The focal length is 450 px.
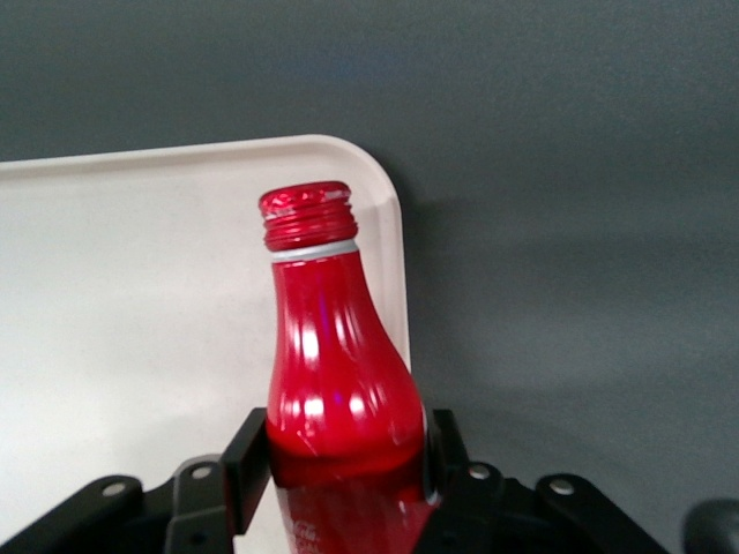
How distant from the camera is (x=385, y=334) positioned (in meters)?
0.13

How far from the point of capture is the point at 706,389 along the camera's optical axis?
183mm

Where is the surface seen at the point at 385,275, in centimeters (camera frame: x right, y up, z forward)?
(0.4, 0.1, 18.6)

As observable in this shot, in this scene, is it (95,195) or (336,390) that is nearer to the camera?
(336,390)

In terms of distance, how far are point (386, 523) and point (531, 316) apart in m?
0.10

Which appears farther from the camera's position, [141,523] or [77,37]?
[77,37]

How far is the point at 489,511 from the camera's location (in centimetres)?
8.6

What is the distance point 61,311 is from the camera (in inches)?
7.69

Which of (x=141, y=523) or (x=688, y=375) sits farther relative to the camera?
(x=688, y=375)

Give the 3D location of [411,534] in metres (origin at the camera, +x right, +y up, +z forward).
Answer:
(0.011, -0.074, 0.127)

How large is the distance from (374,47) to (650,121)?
0.381 ft

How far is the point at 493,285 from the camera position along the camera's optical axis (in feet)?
0.61

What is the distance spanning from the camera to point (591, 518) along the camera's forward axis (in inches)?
3.45

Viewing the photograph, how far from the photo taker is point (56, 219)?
0.633 ft

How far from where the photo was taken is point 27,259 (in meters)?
0.20

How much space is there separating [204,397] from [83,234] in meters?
0.09

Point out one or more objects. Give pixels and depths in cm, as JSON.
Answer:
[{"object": "coke bottle", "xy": [329, 369], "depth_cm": 12.0}]

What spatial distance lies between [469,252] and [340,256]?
77 mm
